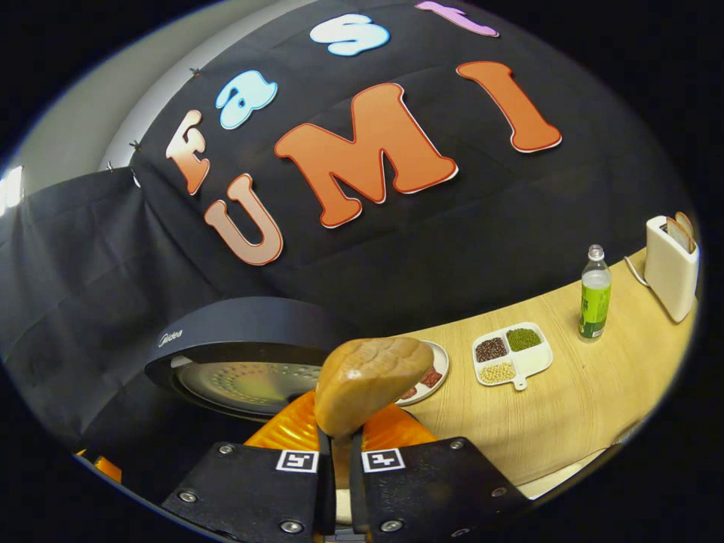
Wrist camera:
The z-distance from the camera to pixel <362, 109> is 0.437 metres.
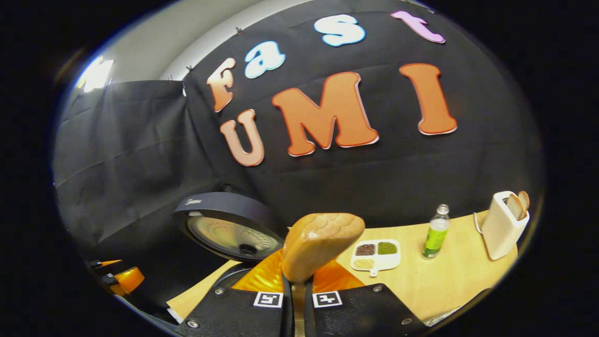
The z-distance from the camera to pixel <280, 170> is 0.765 metres.
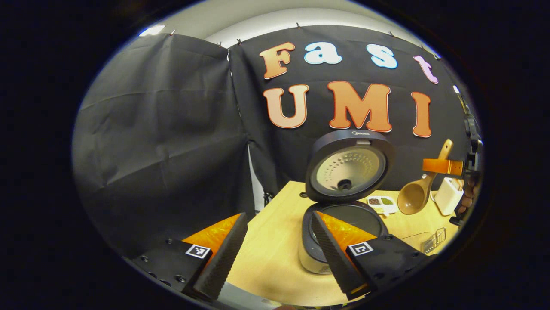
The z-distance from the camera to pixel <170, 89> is 0.453 metres.
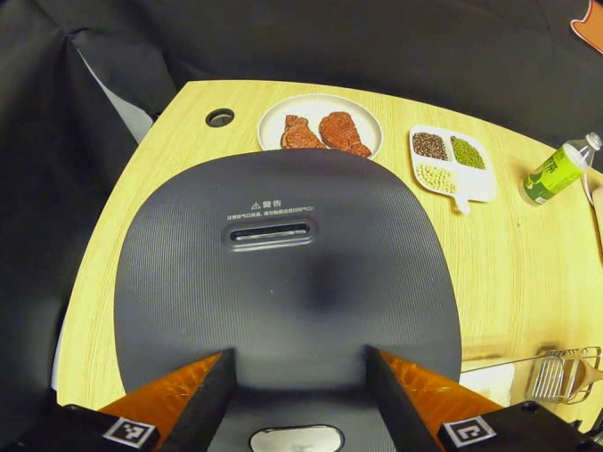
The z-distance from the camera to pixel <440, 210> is 0.407 metres.
